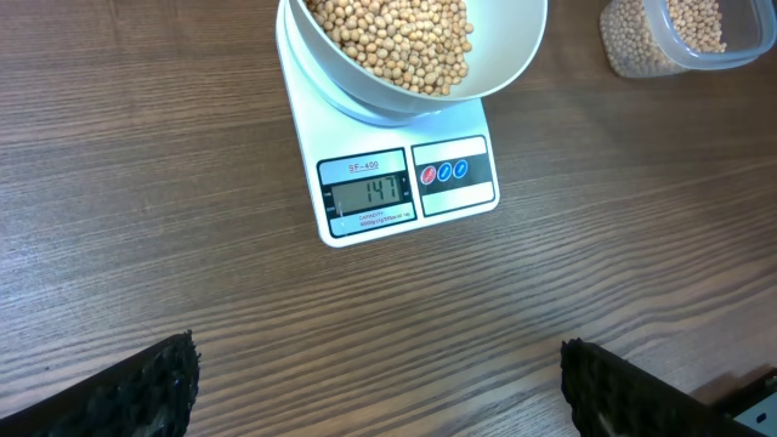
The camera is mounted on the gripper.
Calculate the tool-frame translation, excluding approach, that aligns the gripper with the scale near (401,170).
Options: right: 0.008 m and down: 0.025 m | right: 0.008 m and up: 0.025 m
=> right: 0.008 m and down: 0.025 m
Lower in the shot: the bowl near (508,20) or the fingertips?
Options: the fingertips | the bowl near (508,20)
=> the fingertips
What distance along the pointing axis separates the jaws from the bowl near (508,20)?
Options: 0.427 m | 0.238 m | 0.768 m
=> 0.238 m
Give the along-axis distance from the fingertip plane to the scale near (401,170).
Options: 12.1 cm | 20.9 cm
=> 20.9 cm
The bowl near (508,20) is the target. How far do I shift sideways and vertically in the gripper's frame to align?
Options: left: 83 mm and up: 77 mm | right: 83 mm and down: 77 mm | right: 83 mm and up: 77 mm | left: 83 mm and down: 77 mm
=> right: 83 mm and up: 77 mm
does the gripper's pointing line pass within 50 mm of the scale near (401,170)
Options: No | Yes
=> Yes
